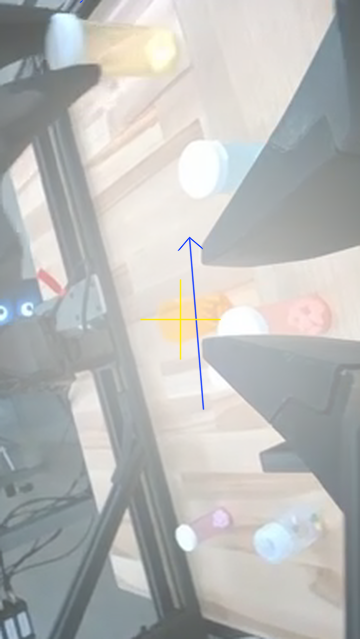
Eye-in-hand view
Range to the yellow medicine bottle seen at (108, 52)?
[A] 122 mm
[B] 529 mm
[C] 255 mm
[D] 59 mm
[C]
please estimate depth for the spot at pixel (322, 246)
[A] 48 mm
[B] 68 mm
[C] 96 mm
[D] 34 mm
[C]
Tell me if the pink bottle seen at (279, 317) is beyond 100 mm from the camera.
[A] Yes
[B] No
[A]
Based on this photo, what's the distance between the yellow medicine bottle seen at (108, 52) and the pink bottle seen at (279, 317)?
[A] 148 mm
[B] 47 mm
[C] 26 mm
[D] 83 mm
[A]
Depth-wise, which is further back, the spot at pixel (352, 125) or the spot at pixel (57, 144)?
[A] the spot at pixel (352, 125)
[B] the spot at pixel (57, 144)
[B]
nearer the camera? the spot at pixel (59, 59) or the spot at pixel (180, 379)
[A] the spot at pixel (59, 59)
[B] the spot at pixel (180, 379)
[A]
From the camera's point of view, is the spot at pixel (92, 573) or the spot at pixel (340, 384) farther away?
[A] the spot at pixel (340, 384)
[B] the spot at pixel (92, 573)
[B]
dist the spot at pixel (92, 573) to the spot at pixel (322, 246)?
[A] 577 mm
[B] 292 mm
[A]
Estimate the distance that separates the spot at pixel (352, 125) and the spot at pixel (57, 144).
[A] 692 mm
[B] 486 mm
[A]
